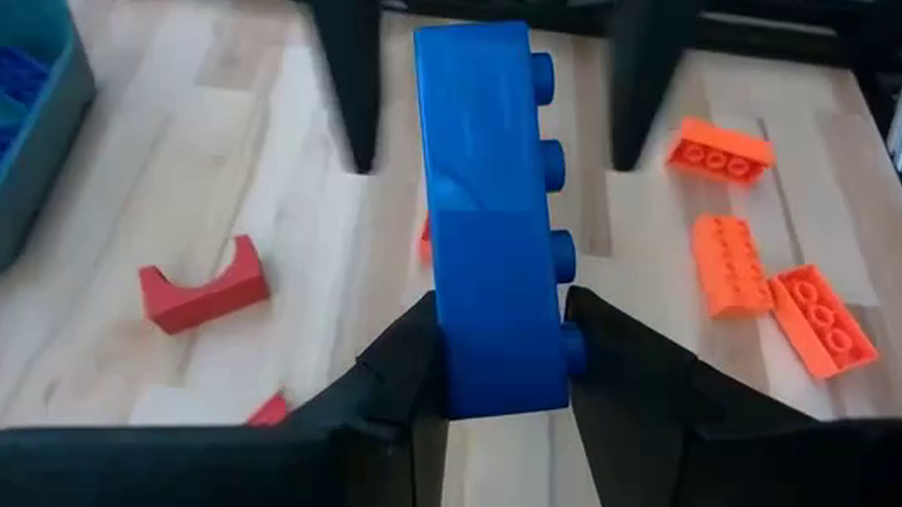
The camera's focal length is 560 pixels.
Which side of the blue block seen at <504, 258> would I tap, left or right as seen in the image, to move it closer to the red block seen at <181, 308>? right
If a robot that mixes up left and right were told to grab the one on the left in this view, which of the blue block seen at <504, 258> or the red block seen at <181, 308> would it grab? the blue block
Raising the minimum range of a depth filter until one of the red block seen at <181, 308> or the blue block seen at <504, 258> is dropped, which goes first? the blue block
